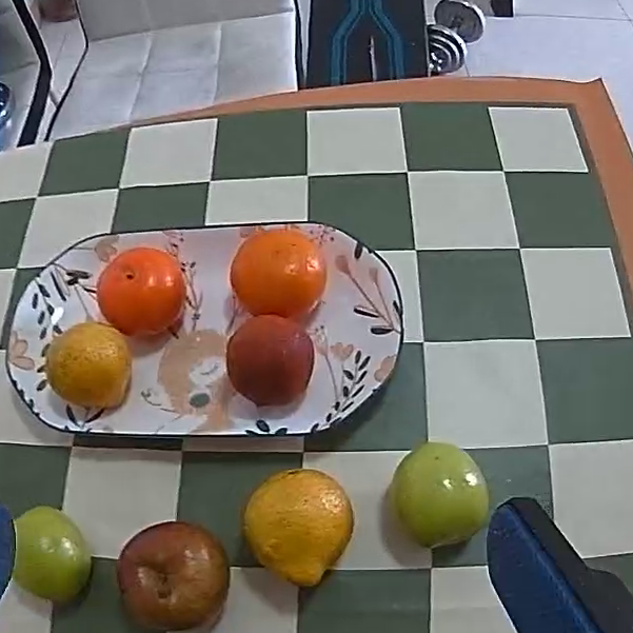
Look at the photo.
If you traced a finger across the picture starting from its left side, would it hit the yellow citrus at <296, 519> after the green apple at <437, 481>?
no
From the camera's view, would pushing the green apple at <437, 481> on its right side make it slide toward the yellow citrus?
yes
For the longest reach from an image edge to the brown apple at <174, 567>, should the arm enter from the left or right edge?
right
